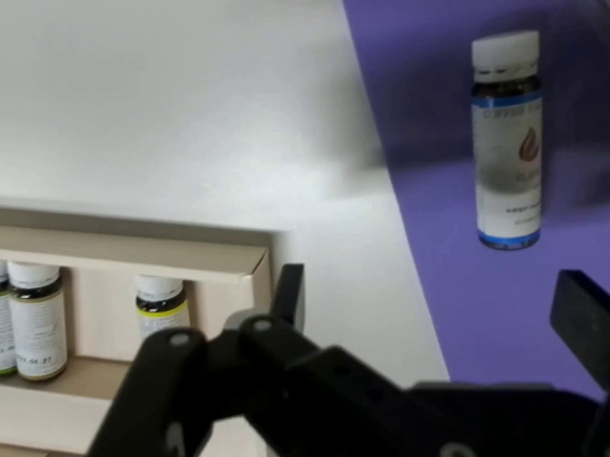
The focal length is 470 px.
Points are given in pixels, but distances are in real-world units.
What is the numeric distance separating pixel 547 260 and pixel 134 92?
0.20 meters

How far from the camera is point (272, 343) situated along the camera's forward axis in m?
0.11

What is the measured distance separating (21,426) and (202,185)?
0.23m

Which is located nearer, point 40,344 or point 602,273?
point 602,273

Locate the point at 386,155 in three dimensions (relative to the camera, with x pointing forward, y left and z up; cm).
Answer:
(19.6, -3.5, 3.1)

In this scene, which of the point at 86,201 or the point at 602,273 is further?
the point at 86,201

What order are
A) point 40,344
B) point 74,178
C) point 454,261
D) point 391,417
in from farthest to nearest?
1. point 40,344
2. point 74,178
3. point 454,261
4. point 391,417

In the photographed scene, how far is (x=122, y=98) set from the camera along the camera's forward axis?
213 millimetres

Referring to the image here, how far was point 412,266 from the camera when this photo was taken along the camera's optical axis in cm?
21.7

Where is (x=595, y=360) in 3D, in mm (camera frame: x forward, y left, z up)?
(128, -84, -38)

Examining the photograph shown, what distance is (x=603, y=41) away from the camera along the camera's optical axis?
159 mm

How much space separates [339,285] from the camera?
0.23 metres

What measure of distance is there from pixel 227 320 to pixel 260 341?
14.3cm

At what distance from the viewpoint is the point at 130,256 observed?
0.23 meters

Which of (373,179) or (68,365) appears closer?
(373,179)

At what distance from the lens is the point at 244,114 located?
0.670 feet

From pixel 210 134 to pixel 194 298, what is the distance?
0.09 metres

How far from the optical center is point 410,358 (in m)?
0.24

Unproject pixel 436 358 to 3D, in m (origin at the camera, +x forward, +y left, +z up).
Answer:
(0.238, -0.068, -0.068)

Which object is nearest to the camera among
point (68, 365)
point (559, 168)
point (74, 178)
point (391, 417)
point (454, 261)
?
point (391, 417)

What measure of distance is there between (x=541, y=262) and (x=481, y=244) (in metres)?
0.03

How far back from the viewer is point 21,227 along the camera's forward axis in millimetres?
257

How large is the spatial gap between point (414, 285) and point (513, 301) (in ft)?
0.15
